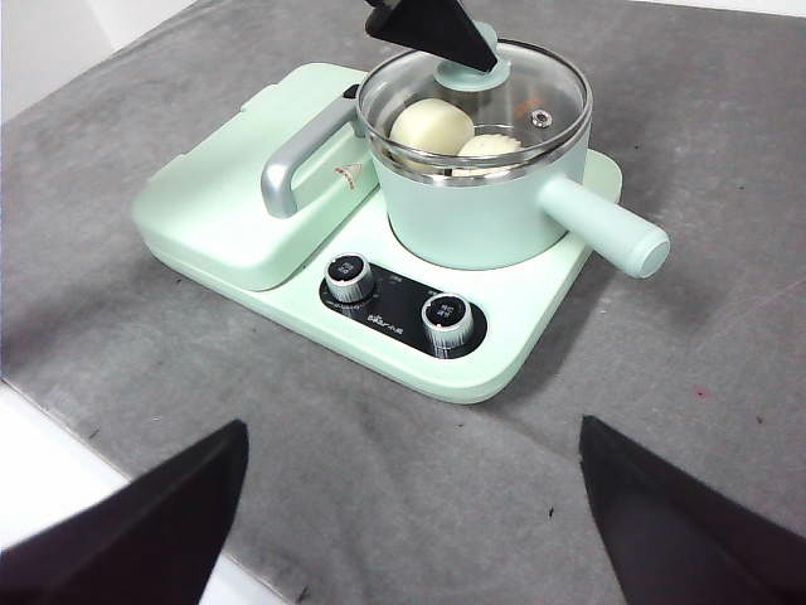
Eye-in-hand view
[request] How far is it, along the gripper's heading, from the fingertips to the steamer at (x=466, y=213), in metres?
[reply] approx. 0.260 m
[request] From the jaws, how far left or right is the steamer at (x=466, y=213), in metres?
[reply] 0.034 m to the right
